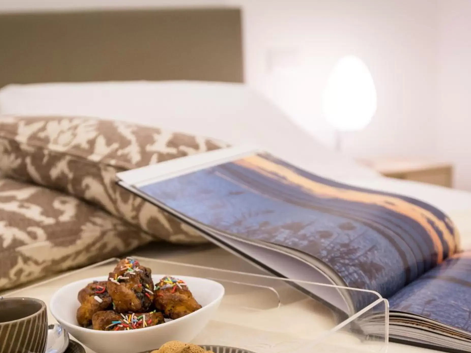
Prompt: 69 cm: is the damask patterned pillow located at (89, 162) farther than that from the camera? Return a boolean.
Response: True

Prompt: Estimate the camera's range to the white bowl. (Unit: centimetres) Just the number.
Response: 64.3

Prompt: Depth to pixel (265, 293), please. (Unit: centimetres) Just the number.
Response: 80.0

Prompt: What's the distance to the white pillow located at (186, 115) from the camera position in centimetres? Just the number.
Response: 149.0

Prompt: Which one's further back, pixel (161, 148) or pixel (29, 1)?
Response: pixel (29, 1)

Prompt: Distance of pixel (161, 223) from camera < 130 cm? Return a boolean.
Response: True

